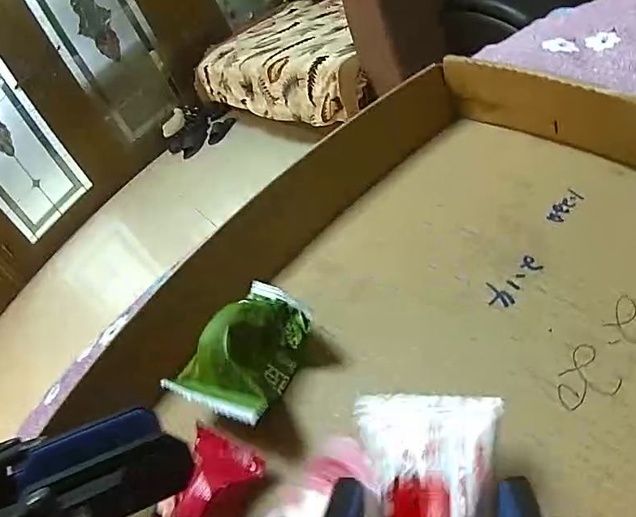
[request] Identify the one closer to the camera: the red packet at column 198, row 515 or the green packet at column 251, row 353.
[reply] Closer: the red packet
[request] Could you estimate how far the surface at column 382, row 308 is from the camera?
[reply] The camera is 19.4 centimeters from the surface at column 382, row 308.
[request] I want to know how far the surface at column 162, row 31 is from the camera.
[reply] 265.8 centimeters from the camera.
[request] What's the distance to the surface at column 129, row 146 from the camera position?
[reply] Estimated at 282.1 centimeters.
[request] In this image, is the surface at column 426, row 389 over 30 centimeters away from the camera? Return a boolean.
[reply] False
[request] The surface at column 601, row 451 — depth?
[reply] Around 12.1 centimeters.
